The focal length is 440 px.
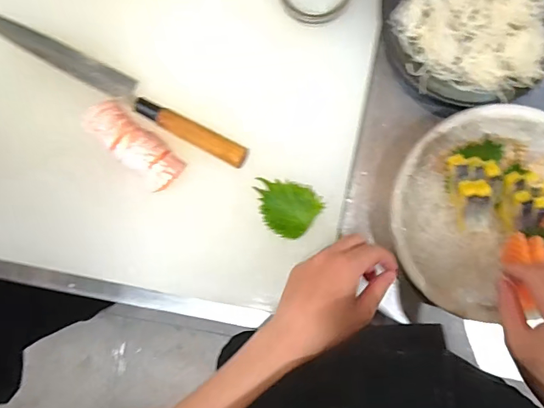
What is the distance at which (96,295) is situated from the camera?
52.7cm

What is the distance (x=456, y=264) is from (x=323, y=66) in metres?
0.271

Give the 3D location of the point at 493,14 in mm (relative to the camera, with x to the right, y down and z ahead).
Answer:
(243, -205, 494)

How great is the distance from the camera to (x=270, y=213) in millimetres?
487

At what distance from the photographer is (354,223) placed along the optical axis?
0.507 metres

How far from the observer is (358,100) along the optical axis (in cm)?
51.0

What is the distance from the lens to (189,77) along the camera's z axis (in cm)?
52.9

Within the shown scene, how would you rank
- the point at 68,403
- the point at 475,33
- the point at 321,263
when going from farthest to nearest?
the point at 68,403 → the point at 475,33 → the point at 321,263

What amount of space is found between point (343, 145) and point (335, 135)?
15 mm

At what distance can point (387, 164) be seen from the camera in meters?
0.529

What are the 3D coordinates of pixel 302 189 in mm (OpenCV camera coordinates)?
(34, -14, 484)

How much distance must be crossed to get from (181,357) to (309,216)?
100.9cm

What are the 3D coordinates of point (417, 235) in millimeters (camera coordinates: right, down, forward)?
(160, 37, 470)

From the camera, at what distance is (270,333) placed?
14.60 inches

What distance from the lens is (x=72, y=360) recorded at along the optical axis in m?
1.320

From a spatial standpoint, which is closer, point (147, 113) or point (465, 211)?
point (465, 211)

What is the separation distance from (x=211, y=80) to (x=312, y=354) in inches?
13.31

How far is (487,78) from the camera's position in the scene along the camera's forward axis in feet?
1.594

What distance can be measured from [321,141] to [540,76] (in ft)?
0.804

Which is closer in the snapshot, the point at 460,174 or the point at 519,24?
the point at 460,174

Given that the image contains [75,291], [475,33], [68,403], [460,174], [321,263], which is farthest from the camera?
[68,403]

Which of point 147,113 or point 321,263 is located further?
point 147,113

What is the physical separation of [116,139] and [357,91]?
271 mm
